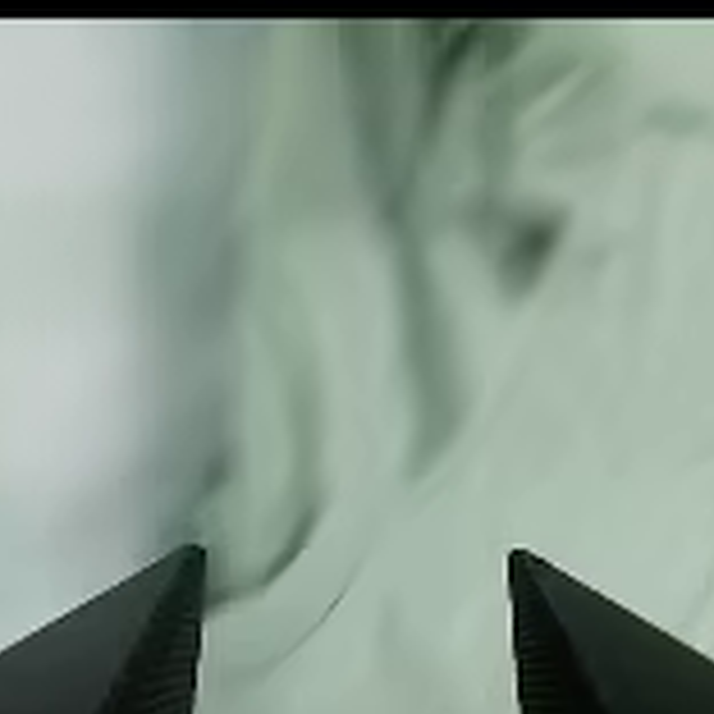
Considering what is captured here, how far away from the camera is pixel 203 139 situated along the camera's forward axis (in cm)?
28.4

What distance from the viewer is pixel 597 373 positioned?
38.6 centimetres

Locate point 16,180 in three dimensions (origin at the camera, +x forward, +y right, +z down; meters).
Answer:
(0.260, -0.079, -0.041)

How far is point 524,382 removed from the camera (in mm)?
368

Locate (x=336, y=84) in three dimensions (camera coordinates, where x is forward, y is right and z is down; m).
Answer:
(0.303, -0.006, -0.074)

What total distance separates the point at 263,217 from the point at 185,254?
0.080 ft

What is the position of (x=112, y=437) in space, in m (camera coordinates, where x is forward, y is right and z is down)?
(0.289, -0.064, 0.021)

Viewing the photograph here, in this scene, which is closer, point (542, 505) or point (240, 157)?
point (240, 157)

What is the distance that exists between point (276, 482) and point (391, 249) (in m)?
0.08

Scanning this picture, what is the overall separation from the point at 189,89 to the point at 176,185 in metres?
0.02

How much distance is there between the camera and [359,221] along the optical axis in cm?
31.7

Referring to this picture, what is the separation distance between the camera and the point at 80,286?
27.5 cm

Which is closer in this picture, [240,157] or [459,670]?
[240,157]

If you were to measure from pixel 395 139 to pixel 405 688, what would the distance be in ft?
0.60

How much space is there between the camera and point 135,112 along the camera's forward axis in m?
0.27

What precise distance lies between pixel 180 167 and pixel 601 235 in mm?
156

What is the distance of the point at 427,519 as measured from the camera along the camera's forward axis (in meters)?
0.36

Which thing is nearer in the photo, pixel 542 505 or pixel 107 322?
pixel 107 322

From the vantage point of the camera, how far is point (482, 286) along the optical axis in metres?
0.35

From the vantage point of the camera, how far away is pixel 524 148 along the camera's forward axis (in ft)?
1.13

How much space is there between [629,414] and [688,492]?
0.06 m
